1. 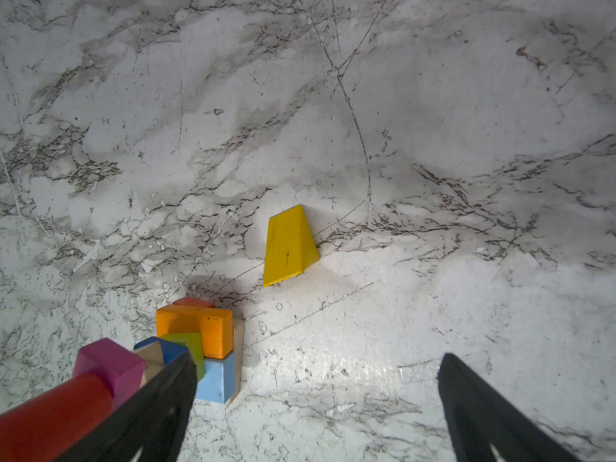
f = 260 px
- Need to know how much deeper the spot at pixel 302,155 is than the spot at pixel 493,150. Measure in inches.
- around 1.5 inches
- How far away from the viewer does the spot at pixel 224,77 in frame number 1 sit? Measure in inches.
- around 8.1 inches
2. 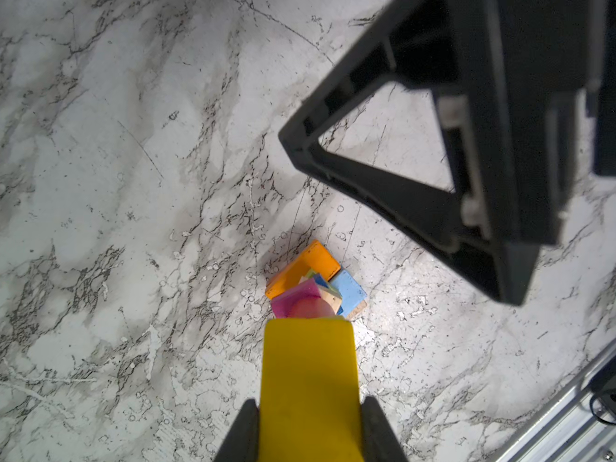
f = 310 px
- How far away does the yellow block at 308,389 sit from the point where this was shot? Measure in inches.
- around 3.5 inches
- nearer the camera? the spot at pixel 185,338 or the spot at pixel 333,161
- the spot at pixel 333,161
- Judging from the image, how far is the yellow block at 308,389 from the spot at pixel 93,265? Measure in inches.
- around 9.9 inches
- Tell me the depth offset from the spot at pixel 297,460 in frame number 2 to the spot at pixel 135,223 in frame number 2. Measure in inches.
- around 7.1 inches
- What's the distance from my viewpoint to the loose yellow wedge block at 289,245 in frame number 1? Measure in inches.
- around 6.7 inches
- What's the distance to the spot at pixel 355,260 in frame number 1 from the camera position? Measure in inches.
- around 7.2 inches
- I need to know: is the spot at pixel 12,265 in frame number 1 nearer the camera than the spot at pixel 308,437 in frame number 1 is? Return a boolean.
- false
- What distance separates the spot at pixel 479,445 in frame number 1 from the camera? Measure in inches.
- around 3.0 inches
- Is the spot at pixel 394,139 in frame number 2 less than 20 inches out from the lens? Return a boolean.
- true
